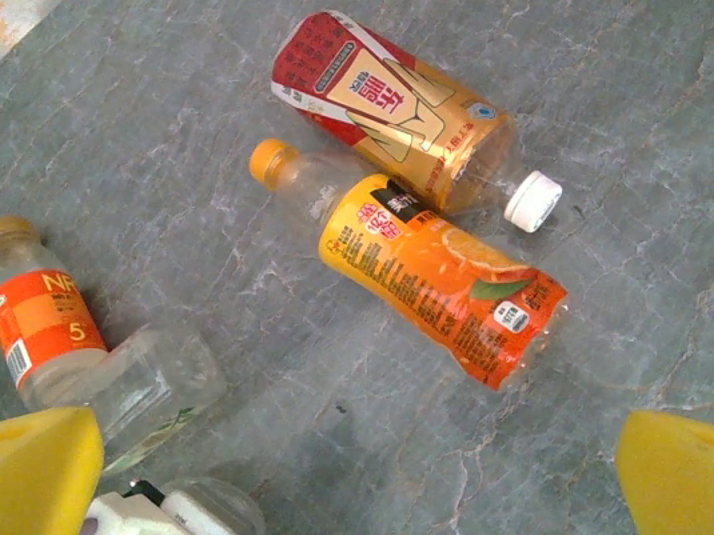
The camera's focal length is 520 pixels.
If the camera had to face away from the orange-label bottle at (39, 314), which way would it rotate, right or left?
Answer: Right
If I push the orange-label bottle at (39, 314) from its left side, will it move away from the centre or toward the centre of the photo?
Answer: Toward the centre
Taking x to grow rightward, would the offset dx = x_centre - x_object for the orange-juice bottle at (483, 304) be positive or negative?
Answer: Negative
If the image centre were the origin and the x-axis pointed right, would the orange-juice bottle at (483, 304)'s x value be negative or positive?
Answer: Positive
